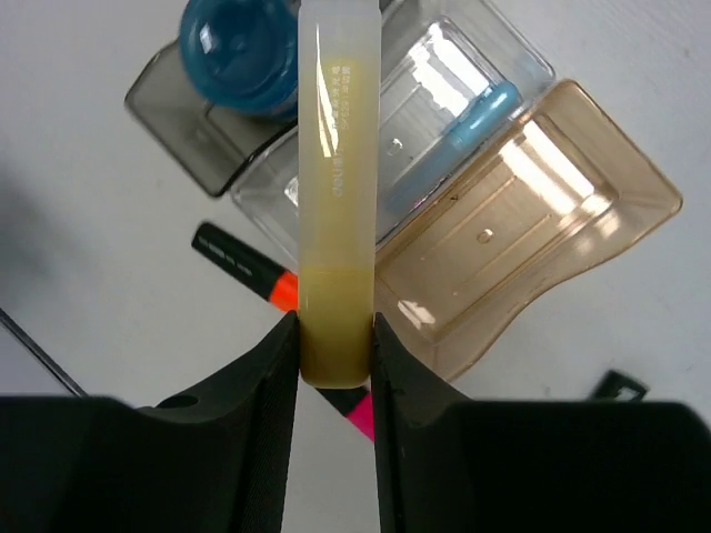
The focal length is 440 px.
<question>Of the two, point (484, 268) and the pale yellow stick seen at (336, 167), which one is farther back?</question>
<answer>point (484, 268)</answer>
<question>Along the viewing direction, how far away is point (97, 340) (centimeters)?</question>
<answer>37.1 cm</answer>
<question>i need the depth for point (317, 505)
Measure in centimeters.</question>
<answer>35.6 cm</answer>
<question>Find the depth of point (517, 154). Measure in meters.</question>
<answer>0.263 m</answer>
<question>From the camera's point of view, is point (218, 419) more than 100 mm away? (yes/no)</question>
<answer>no</answer>
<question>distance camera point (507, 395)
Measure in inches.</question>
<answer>11.8 in</answer>
